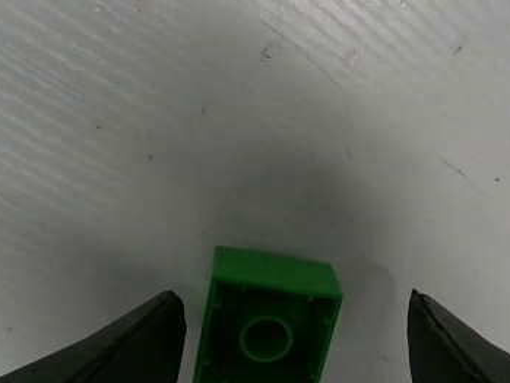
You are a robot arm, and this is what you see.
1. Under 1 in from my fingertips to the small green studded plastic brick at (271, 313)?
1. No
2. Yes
2
